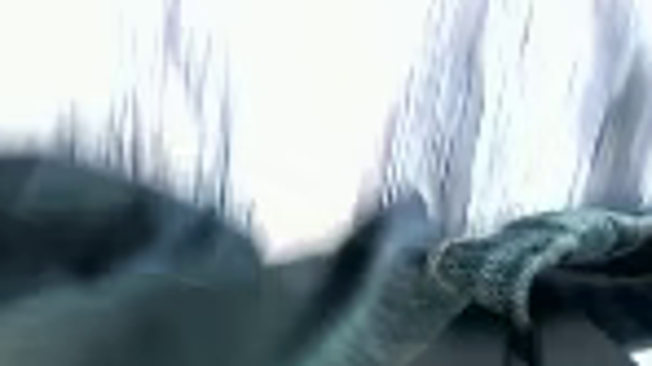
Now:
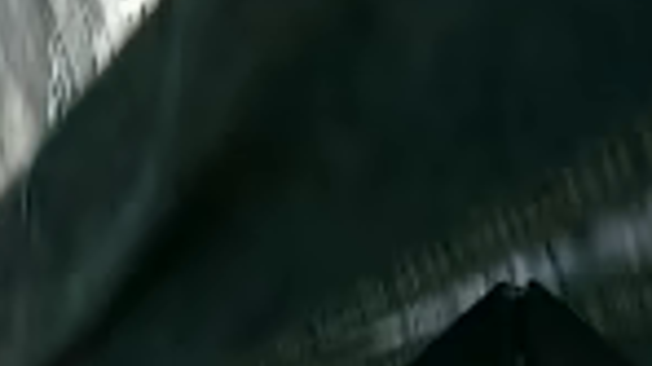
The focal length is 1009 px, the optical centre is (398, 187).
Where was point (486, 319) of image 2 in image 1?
on the gripper
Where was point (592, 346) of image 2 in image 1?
on the gripper
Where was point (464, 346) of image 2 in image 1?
on the gripper
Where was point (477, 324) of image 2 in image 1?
on the gripper
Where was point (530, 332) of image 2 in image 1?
on the gripper
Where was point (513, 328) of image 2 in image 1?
on the gripper
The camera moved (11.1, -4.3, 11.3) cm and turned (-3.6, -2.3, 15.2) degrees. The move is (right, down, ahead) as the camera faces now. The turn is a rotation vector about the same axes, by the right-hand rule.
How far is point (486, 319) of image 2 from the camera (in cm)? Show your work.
Same point in image 1: it moves with the camera, so can't triangulate
Estimated depth ≈ 14.7 cm
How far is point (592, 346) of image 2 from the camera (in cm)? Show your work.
Same point in image 1: it moves with the camera, so can't triangulate
Estimated depth ≈ 13.4 cm
